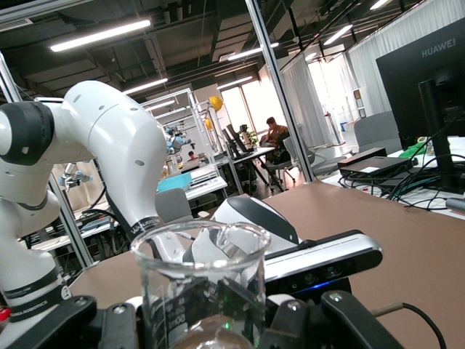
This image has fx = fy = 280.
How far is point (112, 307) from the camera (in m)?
0.114
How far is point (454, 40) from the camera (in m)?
0.754
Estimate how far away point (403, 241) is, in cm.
64.2
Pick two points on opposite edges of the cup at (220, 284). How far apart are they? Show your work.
Physical size ≈ 4.5 cm
Edges: (142, 284), (264, 284)
Size in pixels = 264 - 142 = 122 px
